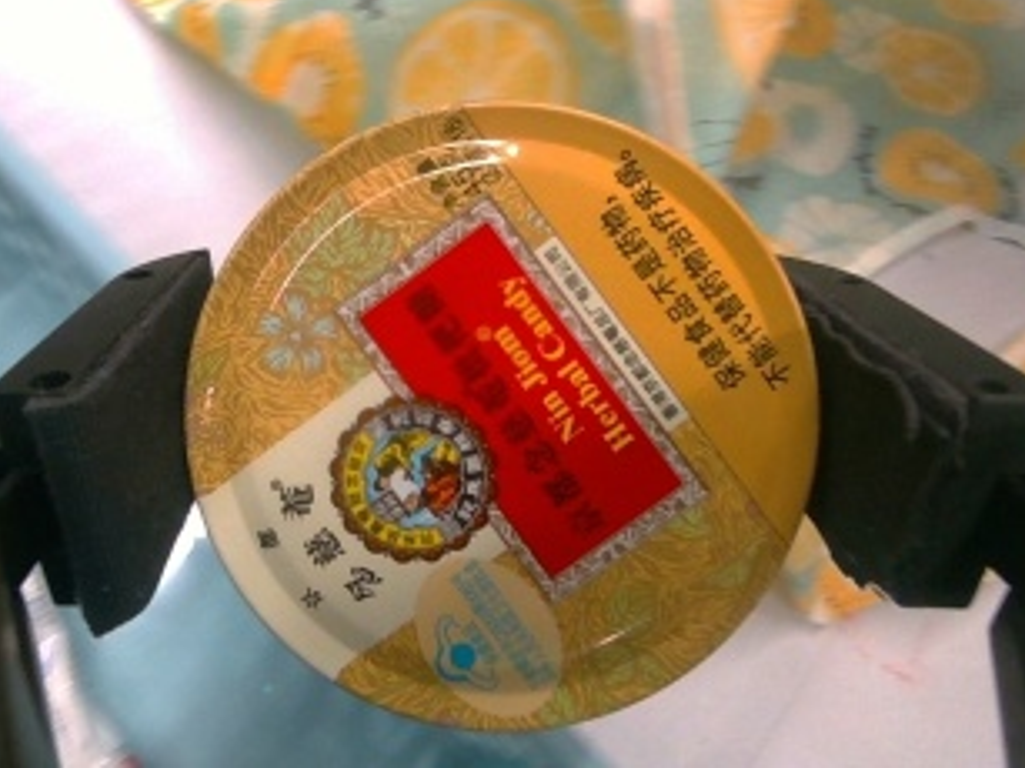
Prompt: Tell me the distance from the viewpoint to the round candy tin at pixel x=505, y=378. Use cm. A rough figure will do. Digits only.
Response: 7

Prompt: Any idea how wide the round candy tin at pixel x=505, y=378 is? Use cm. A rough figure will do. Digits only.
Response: 6

